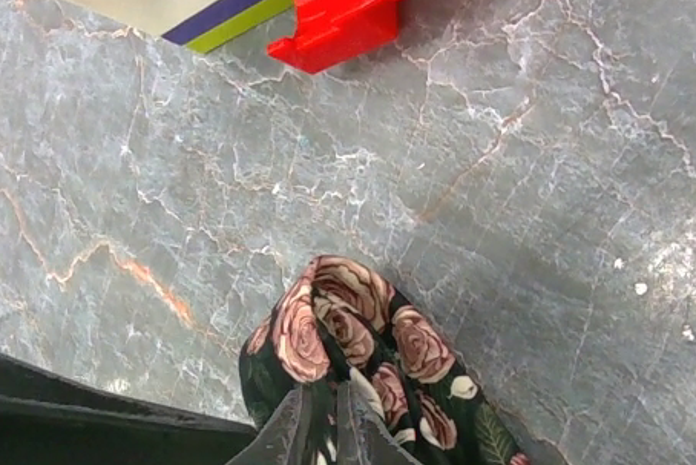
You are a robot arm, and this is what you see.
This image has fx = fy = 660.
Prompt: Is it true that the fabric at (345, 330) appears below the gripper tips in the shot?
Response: No.

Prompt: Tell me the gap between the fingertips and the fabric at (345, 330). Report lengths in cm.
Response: Approximately 2.3 cm.

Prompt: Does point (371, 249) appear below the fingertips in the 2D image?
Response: No.

